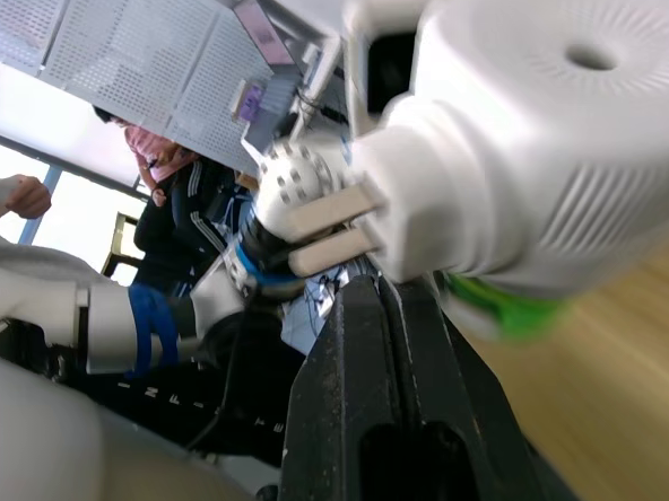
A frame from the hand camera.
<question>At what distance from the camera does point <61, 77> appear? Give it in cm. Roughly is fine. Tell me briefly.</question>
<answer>The camera sees point <61, 77> at a depth of 133 cm.</answer>
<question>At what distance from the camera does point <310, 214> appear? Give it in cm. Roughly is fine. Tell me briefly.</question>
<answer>The camera sees point <310, 214> at a depth of 8 cm.</answer>
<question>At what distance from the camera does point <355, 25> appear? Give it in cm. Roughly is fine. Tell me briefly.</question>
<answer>The camera sees point <355, 25> at a depth of 16 cm.</answer>
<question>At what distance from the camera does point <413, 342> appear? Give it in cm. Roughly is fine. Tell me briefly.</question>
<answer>The camera sees point <413, 342> at a depth of 7 cm.</answer>
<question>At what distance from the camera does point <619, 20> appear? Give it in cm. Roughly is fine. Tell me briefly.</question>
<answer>The camera sees point <619, 20> at a depth of 7 cm.</answer>
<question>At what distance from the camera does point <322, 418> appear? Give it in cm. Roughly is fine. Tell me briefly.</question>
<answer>The camera sees point <322, 418> at a depth of 6 cm.</answer>
